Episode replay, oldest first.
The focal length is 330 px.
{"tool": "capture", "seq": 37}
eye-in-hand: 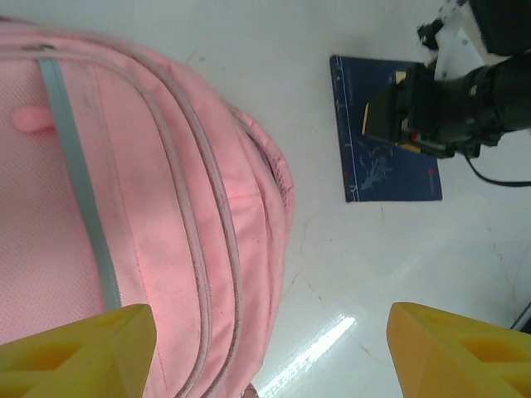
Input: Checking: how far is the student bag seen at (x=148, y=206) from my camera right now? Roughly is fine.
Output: 19 centimeters
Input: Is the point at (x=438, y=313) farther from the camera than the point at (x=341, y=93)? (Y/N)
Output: N
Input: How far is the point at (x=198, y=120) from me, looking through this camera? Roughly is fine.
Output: 21 centimeters
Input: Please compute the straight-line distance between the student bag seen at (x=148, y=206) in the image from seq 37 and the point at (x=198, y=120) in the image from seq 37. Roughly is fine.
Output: 6 centimeters
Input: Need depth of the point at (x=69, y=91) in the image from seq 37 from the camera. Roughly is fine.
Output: 18 centimeters
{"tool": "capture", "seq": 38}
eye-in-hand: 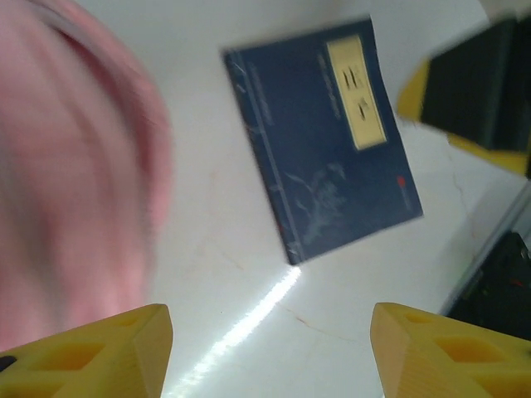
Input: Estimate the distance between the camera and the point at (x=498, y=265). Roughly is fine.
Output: 38 centimeters
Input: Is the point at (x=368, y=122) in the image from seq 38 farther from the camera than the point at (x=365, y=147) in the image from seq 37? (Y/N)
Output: N
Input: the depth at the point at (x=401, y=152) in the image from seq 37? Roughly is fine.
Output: 39 centimeters
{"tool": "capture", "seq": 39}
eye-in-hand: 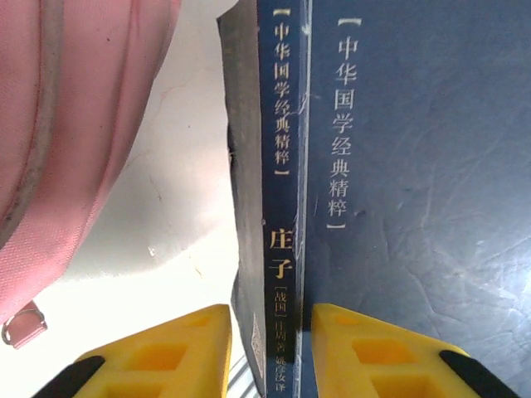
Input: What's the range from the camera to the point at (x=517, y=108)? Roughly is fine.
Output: 9 centimeters
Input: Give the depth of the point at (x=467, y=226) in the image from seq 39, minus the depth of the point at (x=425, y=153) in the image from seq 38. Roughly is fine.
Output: -25 centimeters
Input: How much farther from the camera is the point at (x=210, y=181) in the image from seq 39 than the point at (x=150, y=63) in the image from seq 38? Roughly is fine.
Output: 4 centimeters
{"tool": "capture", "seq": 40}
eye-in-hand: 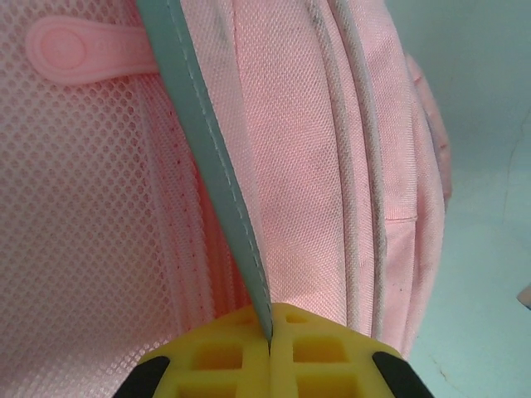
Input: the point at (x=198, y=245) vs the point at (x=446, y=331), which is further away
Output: the point at (x=446, y=331)
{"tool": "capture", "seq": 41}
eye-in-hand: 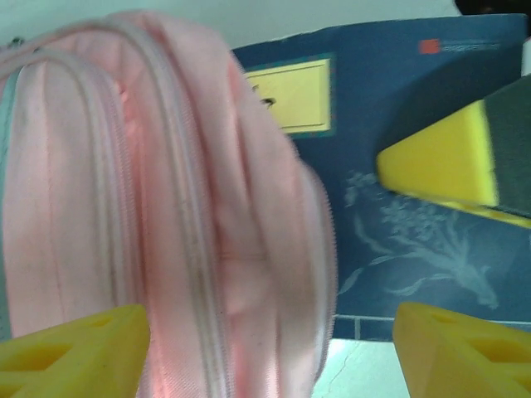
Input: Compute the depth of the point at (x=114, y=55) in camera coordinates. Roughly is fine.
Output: 14 centimeters
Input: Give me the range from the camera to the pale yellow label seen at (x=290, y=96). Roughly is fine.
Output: 14 centimeters
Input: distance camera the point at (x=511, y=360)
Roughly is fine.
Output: 7 centimeters
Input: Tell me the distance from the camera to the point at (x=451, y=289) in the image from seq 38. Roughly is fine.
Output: 36 centimeters
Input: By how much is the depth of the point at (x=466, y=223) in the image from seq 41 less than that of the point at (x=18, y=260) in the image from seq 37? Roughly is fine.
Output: 3 centimeters
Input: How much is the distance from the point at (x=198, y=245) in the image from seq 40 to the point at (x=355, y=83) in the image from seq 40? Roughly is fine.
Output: 8 centimeters
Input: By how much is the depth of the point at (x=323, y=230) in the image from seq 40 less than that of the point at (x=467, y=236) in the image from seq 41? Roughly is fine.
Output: 2 centimeters
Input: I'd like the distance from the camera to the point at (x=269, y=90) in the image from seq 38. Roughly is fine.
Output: 27 centimeters
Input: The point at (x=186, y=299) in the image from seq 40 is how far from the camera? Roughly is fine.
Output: 9 centimeters
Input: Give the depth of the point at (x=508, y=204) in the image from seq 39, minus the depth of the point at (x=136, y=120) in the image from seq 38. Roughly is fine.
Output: -7 centimeters
